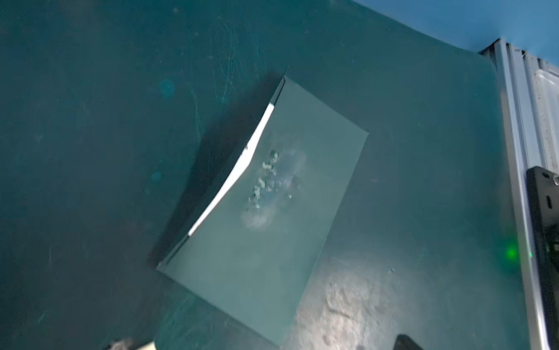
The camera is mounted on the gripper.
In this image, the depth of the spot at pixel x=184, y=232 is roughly 8in.
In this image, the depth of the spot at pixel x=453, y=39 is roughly 17in.
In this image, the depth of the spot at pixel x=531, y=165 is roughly 15in.
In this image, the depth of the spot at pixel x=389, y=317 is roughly 10in.
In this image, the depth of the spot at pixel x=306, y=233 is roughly 10in.
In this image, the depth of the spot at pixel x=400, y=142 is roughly 13in.
